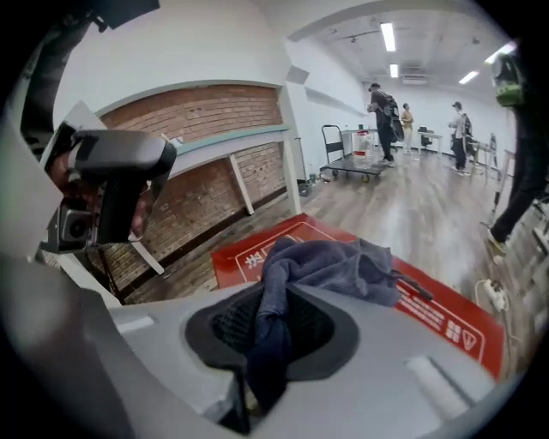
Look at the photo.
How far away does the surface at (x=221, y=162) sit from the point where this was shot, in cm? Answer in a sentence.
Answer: The surface at (x=221, y=162) appears at a camera distance of 119 cm.
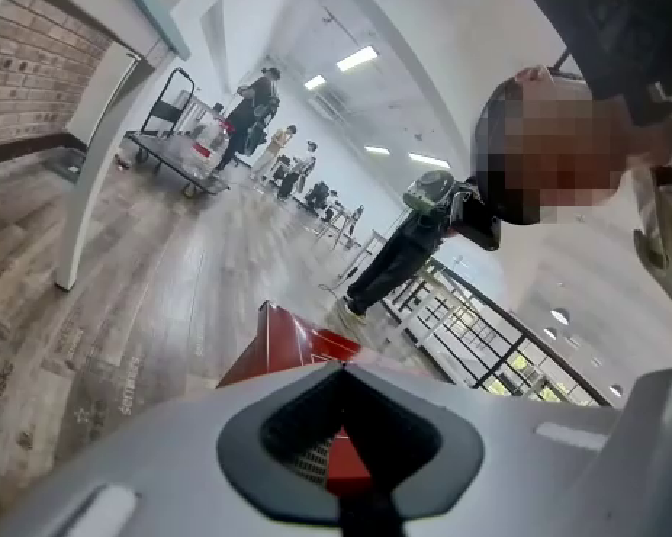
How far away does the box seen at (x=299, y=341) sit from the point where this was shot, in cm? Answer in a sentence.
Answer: The box seen at (x=299, y=341) appears at a camera distance of 22 cm.
